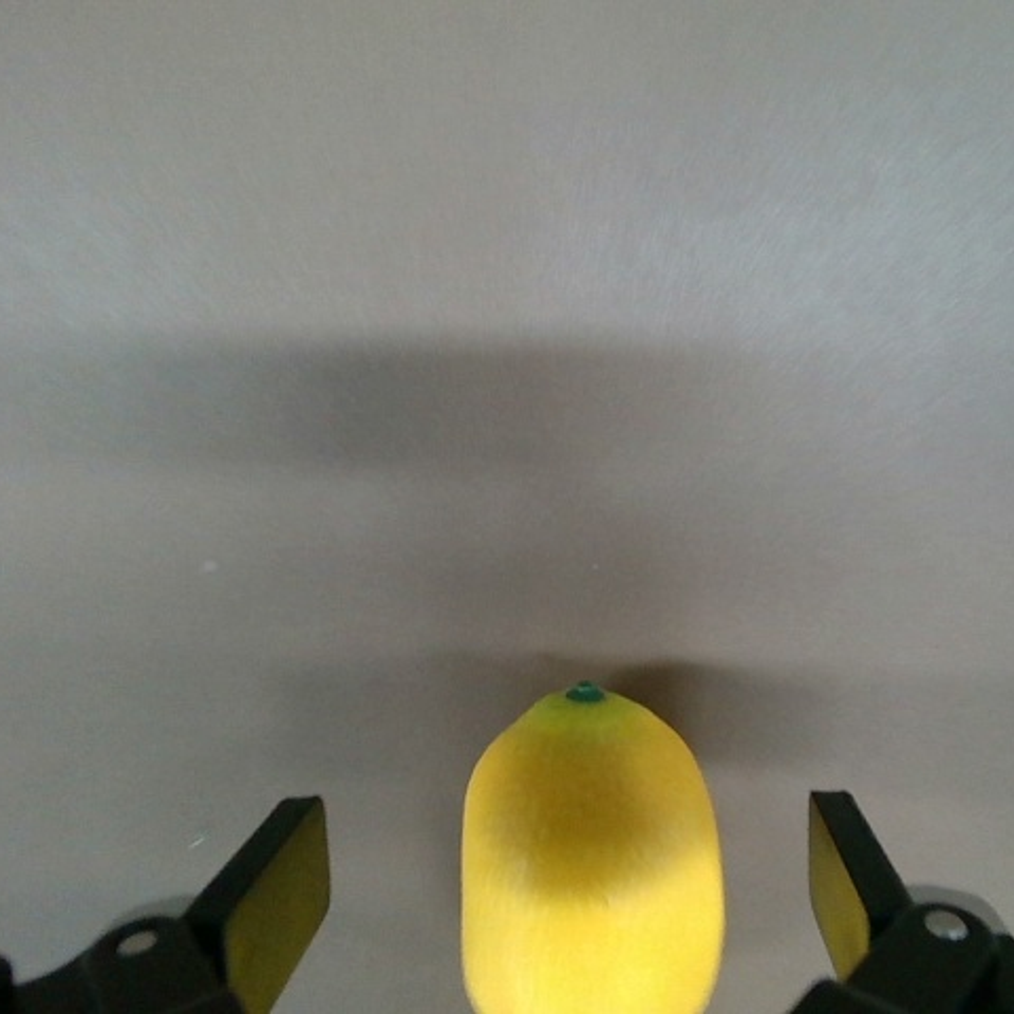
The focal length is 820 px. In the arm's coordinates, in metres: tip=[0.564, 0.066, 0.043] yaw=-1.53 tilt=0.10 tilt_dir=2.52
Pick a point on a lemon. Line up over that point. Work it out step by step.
Lemon: at (590, 843)
Going straight down, the gripper lands at: (568, 807)
Gap right in the picture ≈ 0.006 m
Gap up in the picture ≈ -0.001 m
Picture right, in the arm's axes = (cos(yaw), sin(yaw)) = (cos(-1.53), sin(-1.53)) = (0.041, -0.999)
Picture up, in the arm's axes = (-sin(yaw), cos(yaw)) = (0.999, 0.041)
Move = gap right × picture right + gap up × picture up = 0.006 × (0.041, -0.999) + (-0.001) × (0.999, 0.041) = (-0.001, -0.006) m
Goal = tip + move = (0.564, 0.066) + (-0.001, -0.006) = (0.563, 0.060) m
Length of the move = √((-0.001)² + (-0.006)²) = 0.006 m
Lined up before moving (within 0.02 m)? 0.006 < 0.02, so yes
